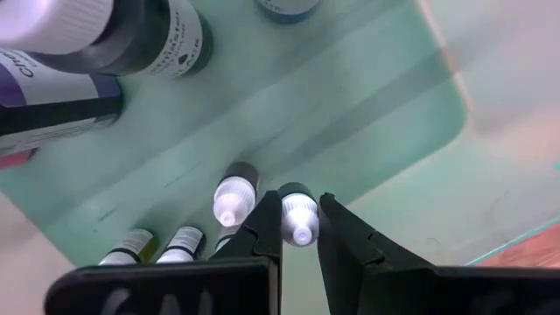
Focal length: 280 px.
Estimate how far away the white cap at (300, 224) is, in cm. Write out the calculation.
Physical size ≈ 1.8 cm
Endpoints: (300, 193), (300, 246)
Apparent size = 246 - 193 = 53 px
Depth = focal length × physical size / apparent size = 280 × 1.8 / 53 = 9.5 cm
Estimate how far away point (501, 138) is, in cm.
15.0
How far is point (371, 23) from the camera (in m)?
0.135
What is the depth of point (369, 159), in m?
0.152
